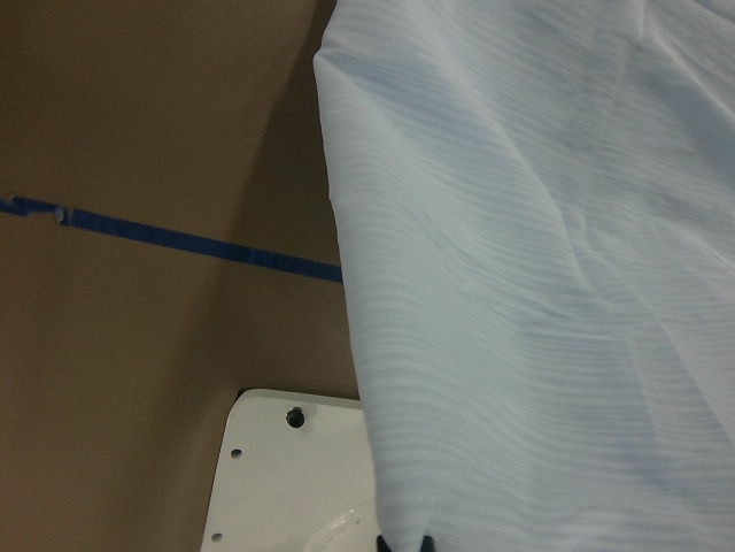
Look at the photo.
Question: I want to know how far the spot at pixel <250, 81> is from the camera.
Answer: about 28.4 centimetres

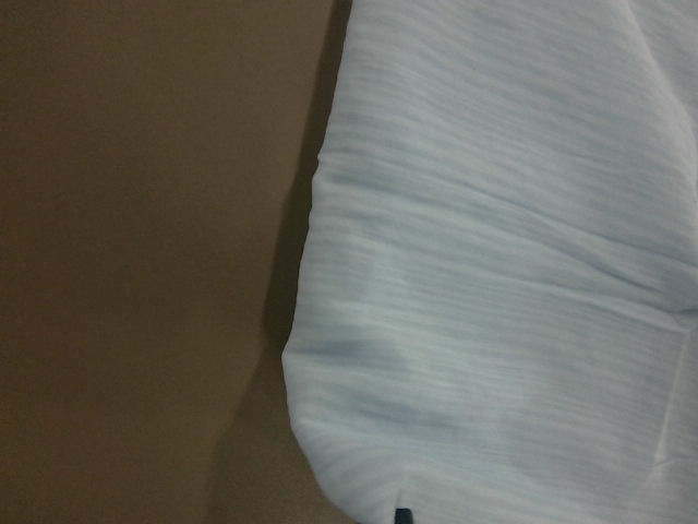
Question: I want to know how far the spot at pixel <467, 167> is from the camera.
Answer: about 19.1 centimetres

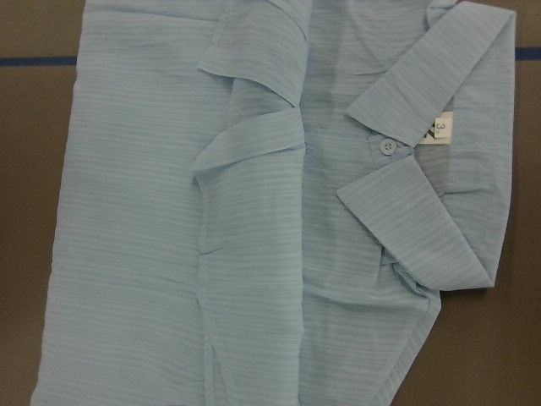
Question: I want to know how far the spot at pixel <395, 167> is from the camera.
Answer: about 29.8 centimetres

